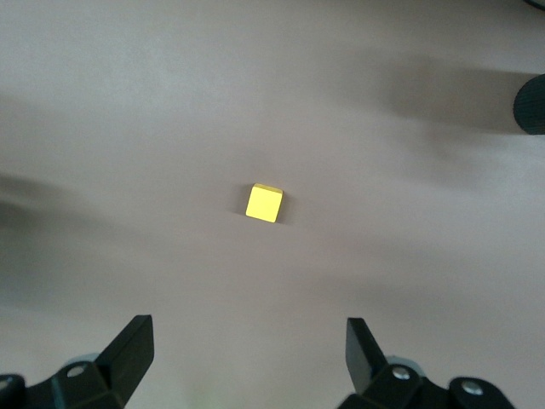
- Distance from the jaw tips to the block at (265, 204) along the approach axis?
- 37.5 cm
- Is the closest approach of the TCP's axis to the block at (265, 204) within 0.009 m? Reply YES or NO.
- NO
